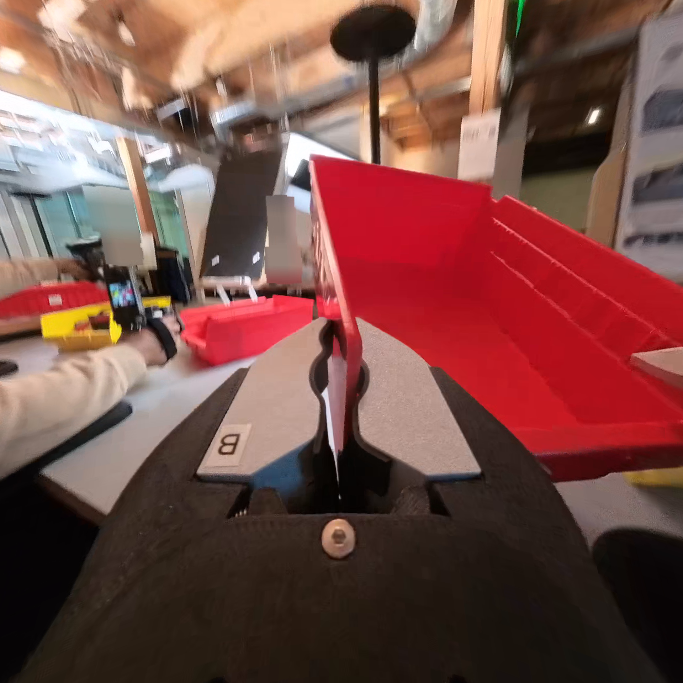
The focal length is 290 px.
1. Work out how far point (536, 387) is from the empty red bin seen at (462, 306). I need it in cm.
The distance is about 11.2 cm.
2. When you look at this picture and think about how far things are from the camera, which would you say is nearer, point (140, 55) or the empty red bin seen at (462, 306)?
That's the empty red bin seen at (462, 306).
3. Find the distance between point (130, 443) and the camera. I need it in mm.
Around 381 mm.
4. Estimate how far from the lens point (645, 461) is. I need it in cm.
The depth is 14.4 cm.
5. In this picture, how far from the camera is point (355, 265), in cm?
The camera is 34.3 cm from point (355, 265).
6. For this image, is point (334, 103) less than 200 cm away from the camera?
Nope.
